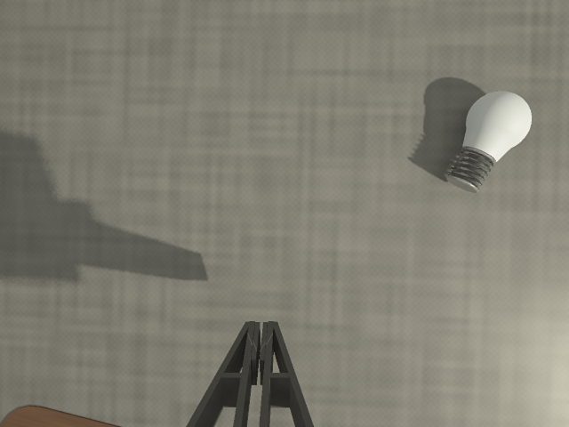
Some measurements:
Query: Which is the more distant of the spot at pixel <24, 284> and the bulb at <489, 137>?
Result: spot at pixel <24, 284>
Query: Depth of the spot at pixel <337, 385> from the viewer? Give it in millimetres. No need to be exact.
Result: 188
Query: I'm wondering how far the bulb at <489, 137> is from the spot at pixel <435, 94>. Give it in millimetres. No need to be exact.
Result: 33
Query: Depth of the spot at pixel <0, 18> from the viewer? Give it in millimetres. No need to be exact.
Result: 195
